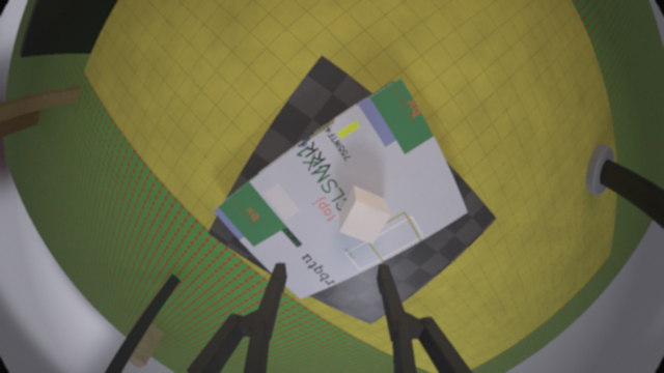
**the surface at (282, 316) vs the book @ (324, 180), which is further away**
the surface at (282, 316)

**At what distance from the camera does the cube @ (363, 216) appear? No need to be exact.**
18 centimeters

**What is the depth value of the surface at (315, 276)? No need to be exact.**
25 centimeters

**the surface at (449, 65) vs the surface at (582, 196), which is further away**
the surface at (582, 196)

